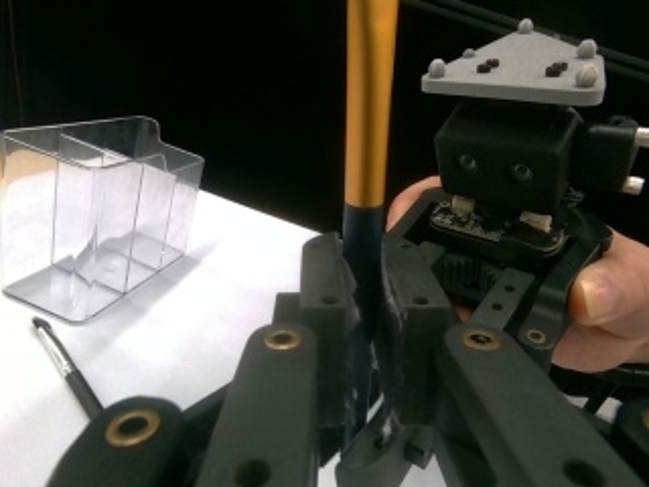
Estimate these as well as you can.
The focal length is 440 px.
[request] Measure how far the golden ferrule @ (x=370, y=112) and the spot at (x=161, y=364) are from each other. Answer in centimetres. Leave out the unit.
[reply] 23
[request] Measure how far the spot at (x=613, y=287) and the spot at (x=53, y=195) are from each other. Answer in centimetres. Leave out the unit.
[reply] 25
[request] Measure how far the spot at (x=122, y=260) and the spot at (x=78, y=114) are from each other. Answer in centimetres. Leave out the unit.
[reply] 94
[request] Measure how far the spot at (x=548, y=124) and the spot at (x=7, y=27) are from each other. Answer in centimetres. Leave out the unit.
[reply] 128
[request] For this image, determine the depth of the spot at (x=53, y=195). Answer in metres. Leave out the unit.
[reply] 0.23
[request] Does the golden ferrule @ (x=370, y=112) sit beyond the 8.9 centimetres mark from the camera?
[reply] no
